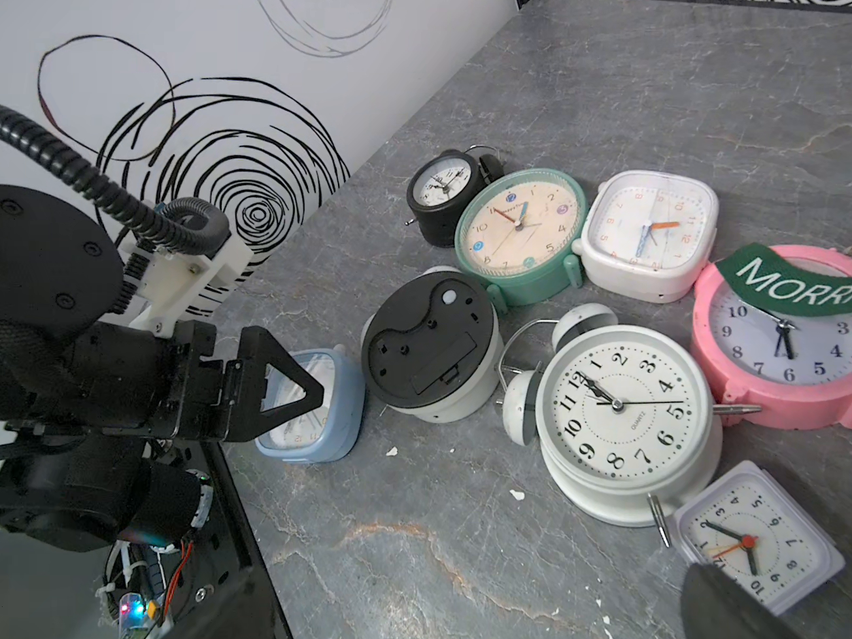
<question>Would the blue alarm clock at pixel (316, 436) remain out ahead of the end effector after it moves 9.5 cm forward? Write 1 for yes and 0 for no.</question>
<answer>1</answer>
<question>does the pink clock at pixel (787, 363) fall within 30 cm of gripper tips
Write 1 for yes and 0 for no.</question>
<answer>1</answer>
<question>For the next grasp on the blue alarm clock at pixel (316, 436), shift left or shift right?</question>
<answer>left</answer>
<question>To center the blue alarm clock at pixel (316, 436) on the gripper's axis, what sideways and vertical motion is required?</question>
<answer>13.5 cm to the left, 14.2 cm down</answer>
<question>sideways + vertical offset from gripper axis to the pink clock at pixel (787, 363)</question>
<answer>18.6 cm to the right, 4.3 cm down</answer>
